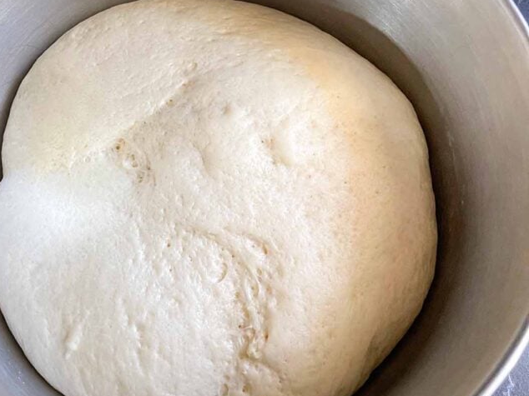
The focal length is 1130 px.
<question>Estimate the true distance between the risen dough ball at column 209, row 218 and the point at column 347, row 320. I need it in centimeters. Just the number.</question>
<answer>6.9</answer>
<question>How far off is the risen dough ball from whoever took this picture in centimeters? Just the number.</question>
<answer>46.2</answer>
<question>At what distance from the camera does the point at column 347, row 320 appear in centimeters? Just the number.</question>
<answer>45.9</answer>
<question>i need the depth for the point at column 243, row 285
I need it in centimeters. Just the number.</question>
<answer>45.7</answer>
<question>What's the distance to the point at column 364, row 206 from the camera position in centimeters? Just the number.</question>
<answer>46.7</answer>
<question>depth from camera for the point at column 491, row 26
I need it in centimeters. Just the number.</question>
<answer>43.9</answer>
